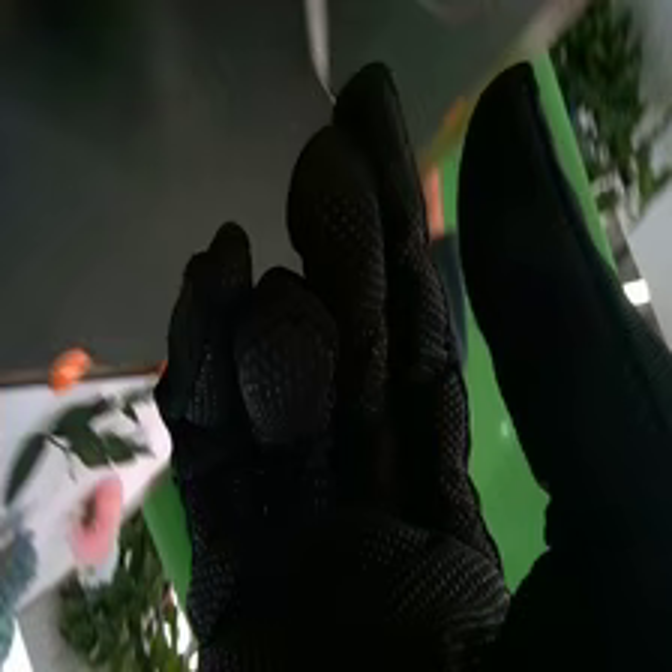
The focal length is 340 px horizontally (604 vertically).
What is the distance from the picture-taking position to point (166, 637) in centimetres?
283.3

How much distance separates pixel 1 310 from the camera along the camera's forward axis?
12.0 centimetres

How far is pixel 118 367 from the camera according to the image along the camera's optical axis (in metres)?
0.195

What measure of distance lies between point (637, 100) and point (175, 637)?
4.344 metres

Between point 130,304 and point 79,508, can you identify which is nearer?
point 130,304

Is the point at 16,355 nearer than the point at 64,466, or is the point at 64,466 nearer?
the point at 16,355

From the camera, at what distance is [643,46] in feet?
7.891

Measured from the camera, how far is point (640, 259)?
2859 millimetres

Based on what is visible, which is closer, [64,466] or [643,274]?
[64,466]

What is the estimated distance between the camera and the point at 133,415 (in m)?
0.254

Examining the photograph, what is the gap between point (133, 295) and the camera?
166 millimetres

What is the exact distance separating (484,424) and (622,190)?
2191mm

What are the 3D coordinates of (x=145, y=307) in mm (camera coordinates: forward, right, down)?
(179, -103, -8)

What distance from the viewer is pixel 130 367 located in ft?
0.673

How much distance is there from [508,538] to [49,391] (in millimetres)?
1519

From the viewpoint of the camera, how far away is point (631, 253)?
9.473ft

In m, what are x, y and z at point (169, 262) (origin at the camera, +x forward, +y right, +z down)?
(0.168, -0.085, -0.020)

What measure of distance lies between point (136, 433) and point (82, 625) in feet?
10.142

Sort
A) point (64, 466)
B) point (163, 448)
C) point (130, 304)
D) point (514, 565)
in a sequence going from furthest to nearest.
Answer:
point (514, 565)
point (163, 448)
point (64, 466)
point (130, 304)

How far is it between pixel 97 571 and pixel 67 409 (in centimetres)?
20.7

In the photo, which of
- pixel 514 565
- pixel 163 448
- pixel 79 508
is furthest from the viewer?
pixel 514 565

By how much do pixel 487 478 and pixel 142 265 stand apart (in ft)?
4.673

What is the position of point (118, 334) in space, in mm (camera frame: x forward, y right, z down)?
(176, -115, 0)
